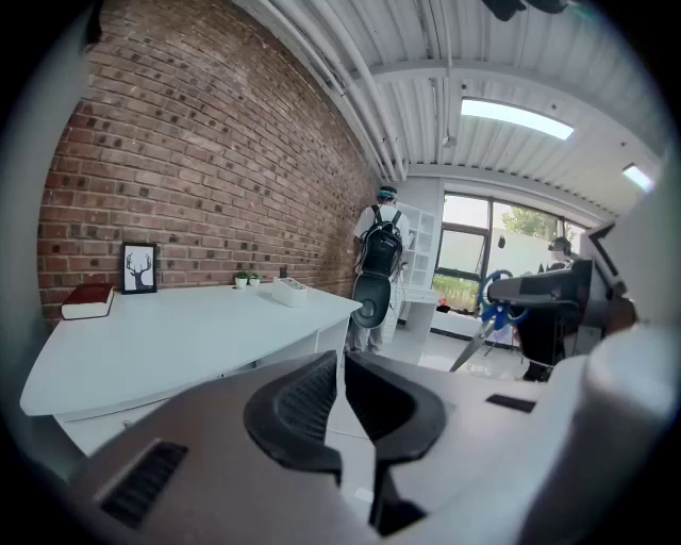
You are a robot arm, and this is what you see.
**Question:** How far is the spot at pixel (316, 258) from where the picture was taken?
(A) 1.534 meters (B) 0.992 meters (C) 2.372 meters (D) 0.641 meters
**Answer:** (A)

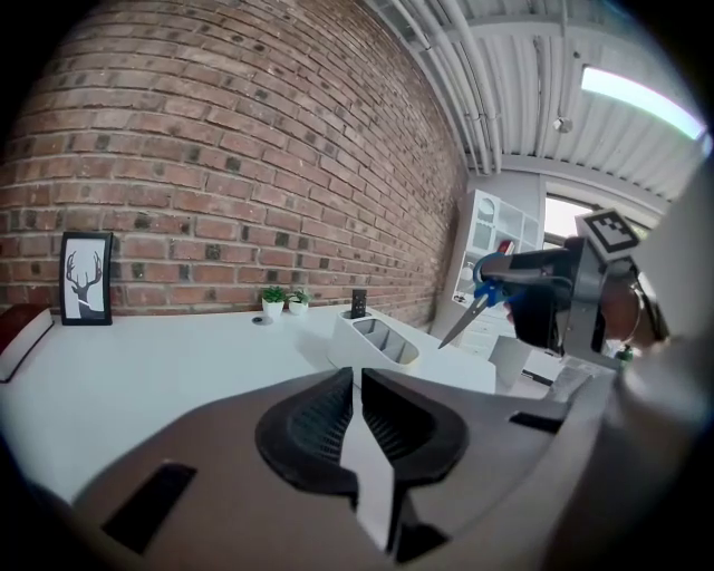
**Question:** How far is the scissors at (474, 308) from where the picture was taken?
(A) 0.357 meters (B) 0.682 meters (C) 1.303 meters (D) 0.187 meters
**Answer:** (D)

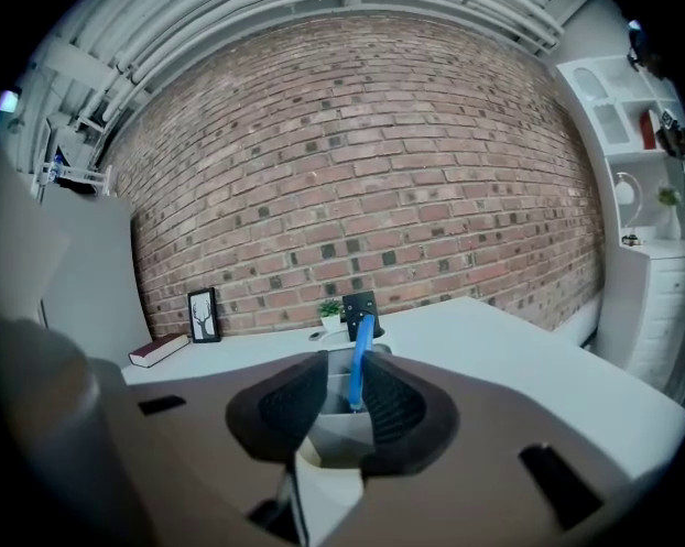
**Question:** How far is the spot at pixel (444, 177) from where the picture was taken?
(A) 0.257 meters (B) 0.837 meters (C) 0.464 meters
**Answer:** (C)

